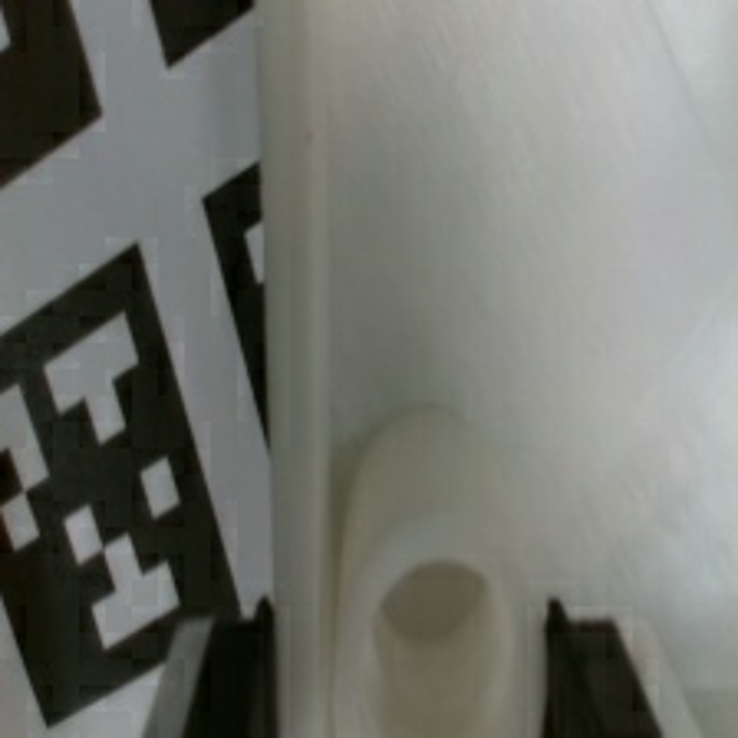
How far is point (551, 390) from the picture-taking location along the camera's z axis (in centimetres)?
10.4

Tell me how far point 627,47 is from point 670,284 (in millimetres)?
27

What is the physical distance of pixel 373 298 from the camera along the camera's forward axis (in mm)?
101

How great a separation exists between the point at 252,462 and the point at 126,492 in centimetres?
2.6

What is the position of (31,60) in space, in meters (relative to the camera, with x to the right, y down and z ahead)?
(-0.062, -0.031, 0.094)

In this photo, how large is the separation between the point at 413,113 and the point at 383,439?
0.034m

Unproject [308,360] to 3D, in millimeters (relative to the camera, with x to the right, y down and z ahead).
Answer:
(-12, 0, 90)

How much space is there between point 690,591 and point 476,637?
0.056 meters

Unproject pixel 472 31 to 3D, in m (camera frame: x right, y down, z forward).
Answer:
(0.017, -0.033, 0.092)

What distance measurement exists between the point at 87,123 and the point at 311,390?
50 millimetres

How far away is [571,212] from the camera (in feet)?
0.322

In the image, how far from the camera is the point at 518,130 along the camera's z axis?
0.313ft

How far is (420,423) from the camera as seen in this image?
101 millimetres

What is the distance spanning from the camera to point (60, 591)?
11.3cm

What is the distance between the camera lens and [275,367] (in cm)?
9.5

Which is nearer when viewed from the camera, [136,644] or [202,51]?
[202,51]

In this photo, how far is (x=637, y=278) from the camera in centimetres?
10.0

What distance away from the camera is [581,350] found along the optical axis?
10.3cm
